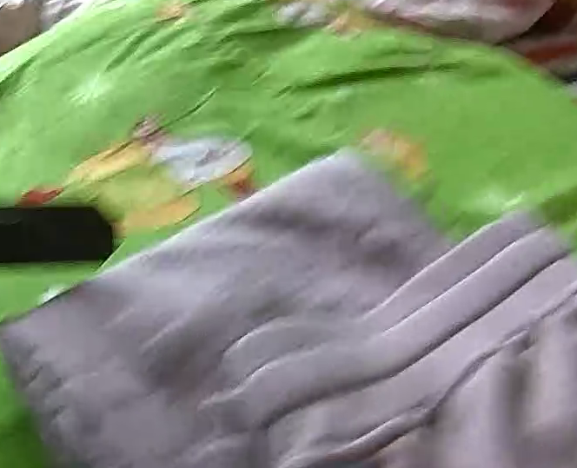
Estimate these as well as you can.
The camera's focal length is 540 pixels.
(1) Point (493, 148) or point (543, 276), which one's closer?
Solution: point (543, 276)
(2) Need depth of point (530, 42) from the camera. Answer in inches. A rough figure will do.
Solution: 40
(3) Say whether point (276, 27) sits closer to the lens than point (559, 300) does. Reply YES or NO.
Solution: NO
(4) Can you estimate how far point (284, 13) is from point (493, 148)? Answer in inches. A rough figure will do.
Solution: 10
